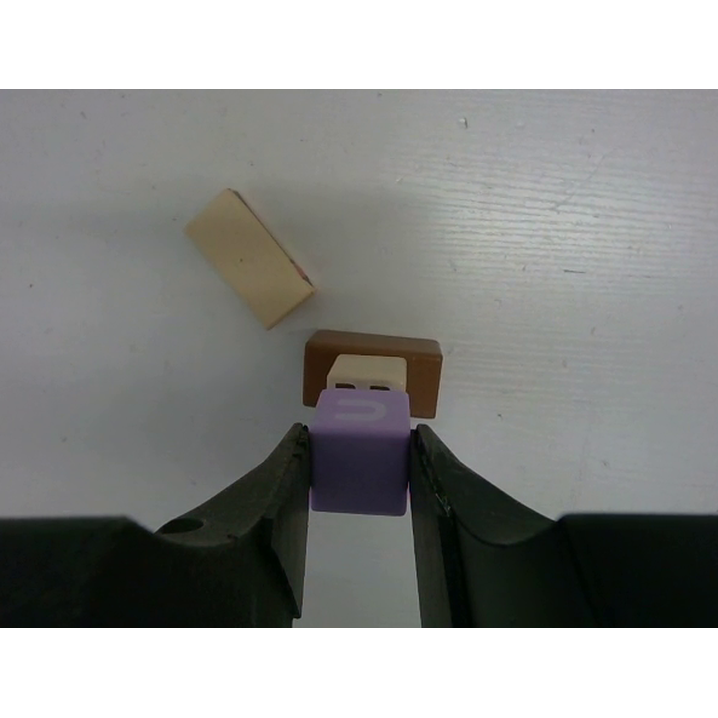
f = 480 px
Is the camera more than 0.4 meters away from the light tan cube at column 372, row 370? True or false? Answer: False.
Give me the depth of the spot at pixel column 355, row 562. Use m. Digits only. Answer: 0.266
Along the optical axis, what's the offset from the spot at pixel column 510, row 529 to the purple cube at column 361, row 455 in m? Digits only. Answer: 0.064
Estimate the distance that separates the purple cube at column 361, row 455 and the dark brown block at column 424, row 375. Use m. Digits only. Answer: 0.078
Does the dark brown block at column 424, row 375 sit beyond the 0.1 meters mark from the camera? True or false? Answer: True.
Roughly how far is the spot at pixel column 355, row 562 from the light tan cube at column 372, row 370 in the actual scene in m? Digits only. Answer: 0.138
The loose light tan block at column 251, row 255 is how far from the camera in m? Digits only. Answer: 0.214
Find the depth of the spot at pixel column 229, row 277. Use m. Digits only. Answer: 0.217
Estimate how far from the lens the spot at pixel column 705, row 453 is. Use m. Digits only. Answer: 0.231
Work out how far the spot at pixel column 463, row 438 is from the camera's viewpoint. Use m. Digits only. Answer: 0.241
